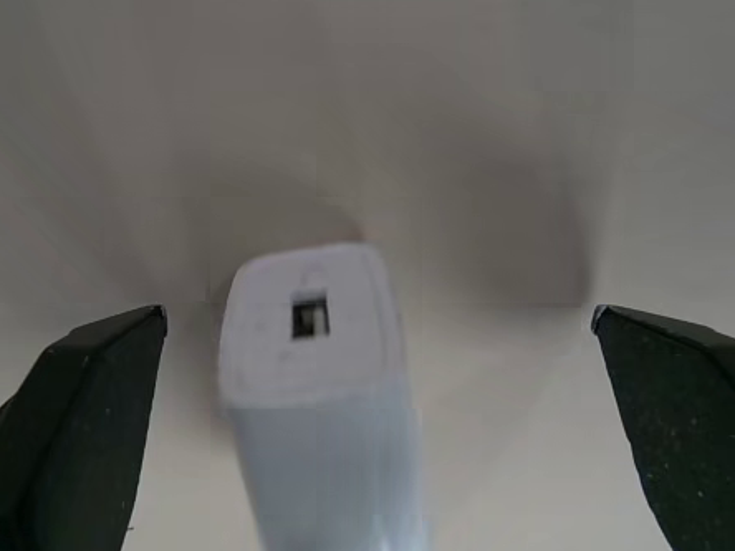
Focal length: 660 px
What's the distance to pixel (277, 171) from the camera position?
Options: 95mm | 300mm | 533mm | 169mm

95mm

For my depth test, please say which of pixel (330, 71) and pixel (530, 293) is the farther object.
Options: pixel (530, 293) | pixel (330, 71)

pixel (530, 293)

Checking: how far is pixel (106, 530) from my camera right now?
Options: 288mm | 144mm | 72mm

72mm

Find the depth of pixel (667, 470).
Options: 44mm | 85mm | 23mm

85mm

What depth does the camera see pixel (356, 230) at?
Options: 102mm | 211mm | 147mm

102mm

